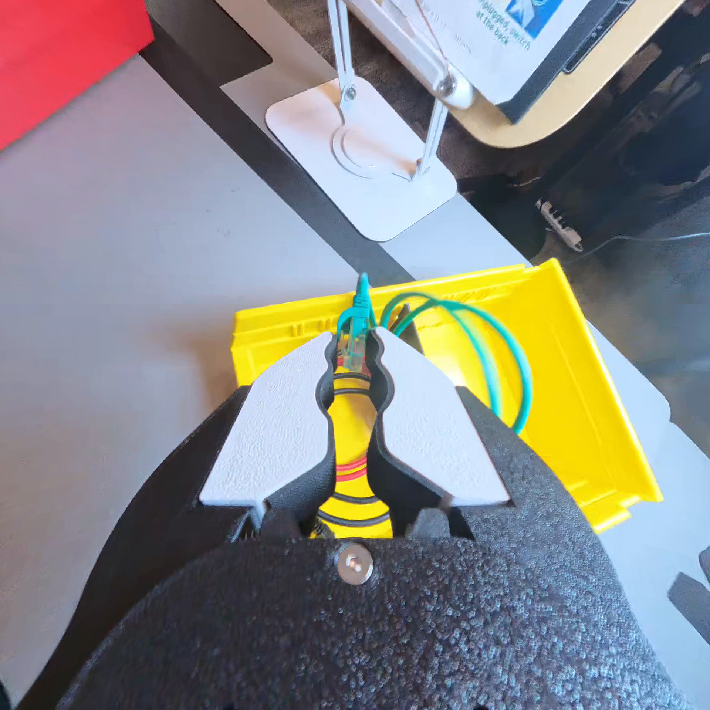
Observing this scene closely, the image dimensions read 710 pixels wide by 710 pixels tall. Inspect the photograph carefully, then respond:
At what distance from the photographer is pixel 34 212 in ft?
0.948

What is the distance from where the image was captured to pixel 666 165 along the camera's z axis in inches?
53.28

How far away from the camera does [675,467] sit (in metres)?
0.382

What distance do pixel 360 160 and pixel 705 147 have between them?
5.798 ft

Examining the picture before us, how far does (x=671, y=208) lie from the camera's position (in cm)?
129.6

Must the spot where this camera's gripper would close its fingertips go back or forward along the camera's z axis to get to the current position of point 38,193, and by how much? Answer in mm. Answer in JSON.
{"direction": "forward", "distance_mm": 150}

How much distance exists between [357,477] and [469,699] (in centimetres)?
24.9

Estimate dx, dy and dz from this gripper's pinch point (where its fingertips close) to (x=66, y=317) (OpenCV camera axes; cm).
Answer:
(-26.2, -2.6, 12.8)

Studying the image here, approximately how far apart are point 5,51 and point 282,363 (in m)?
0.412

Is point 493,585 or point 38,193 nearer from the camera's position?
point 493,585

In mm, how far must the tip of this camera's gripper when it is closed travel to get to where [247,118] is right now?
380

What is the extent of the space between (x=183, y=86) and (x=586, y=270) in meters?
1.643

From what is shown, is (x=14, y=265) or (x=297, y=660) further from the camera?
(x=14, y=265)

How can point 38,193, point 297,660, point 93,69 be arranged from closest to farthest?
point 297,660 → point 38,193 → point 93,69

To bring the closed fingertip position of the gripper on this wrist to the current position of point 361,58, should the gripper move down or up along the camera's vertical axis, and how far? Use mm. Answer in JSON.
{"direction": "up", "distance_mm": 1437}

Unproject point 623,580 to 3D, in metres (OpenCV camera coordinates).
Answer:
(0.297, 0.249, 0.330)

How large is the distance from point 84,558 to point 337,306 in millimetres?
278

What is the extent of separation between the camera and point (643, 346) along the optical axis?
1338 mm

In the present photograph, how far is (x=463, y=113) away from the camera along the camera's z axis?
227mm

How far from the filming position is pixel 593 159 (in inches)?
61.45

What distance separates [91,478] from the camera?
24.6 cm

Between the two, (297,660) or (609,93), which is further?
(609,93)

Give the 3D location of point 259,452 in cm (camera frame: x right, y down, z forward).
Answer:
(-2.4, 2.4, 7.3)

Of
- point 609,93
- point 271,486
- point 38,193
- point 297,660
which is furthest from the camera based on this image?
point 609,93

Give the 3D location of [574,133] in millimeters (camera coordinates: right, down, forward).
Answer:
(1166, -1176, 1580)

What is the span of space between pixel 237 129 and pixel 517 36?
1.000 ft

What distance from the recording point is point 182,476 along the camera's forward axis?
2.67 inches
